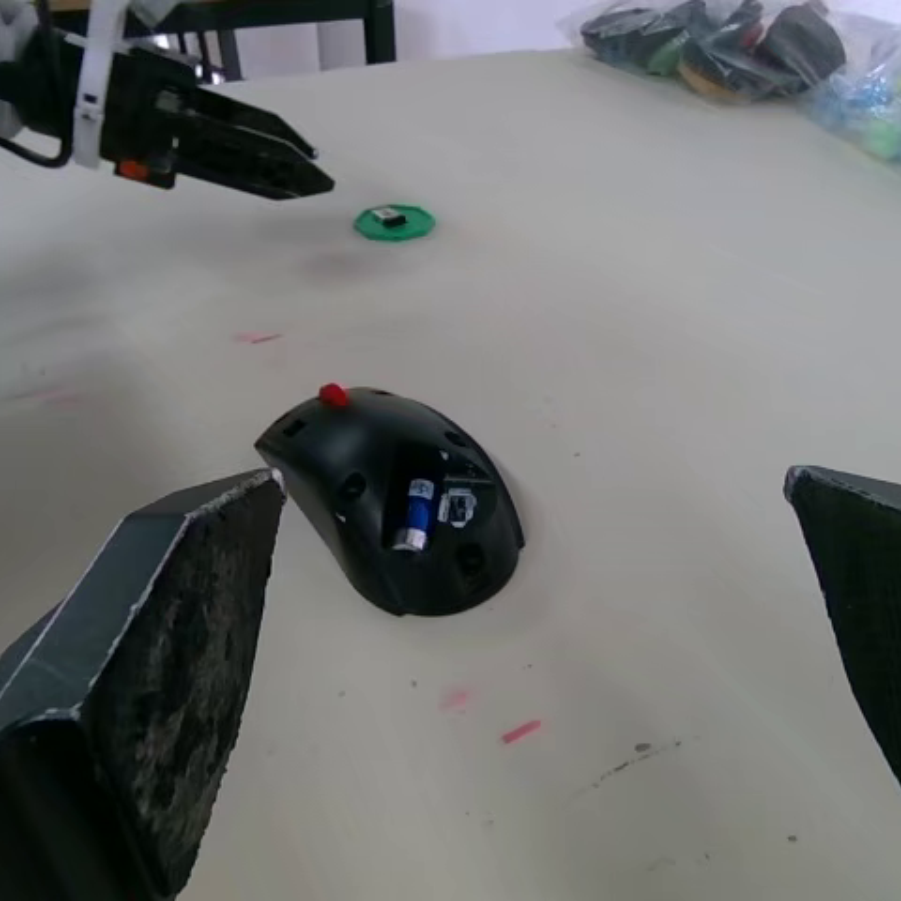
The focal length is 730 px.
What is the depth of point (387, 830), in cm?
16.9
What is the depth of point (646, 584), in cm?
22.7
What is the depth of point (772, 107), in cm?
66.0
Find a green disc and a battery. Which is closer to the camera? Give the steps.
Green disc: at (421, 224), depth: about 44.3 cm
Battery: at (413, 535), depth: about 22.1 cm
Compare the depths: 22.1 < 44.3
Answer: battery
